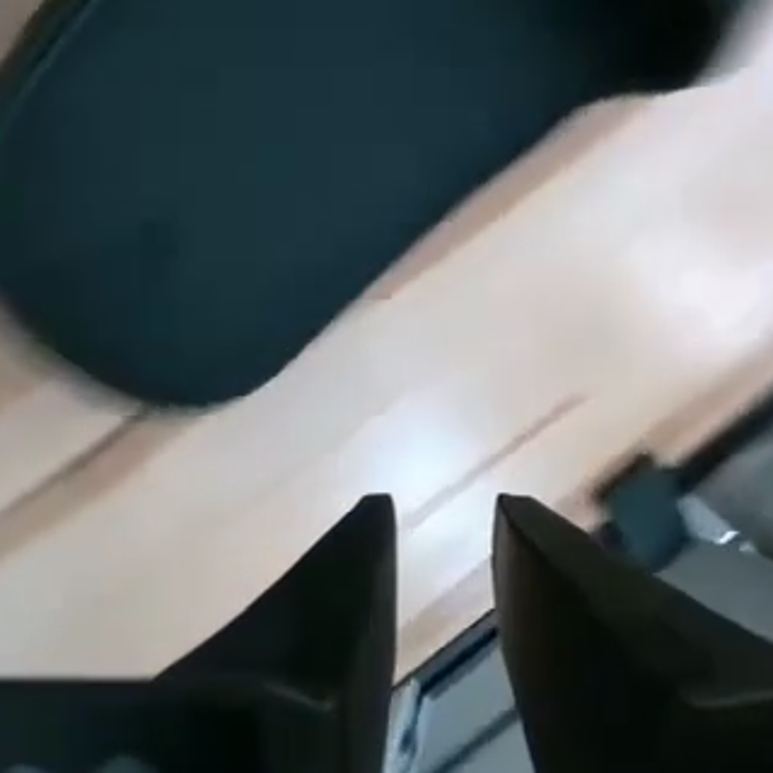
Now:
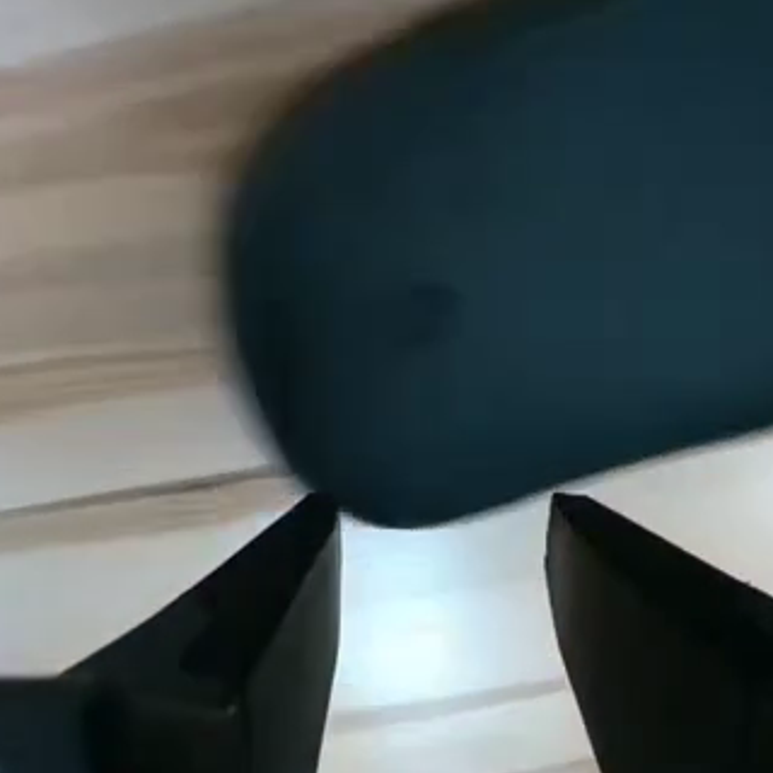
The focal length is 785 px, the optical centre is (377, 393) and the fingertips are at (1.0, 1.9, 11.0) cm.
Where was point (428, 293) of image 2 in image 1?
[152, 227]
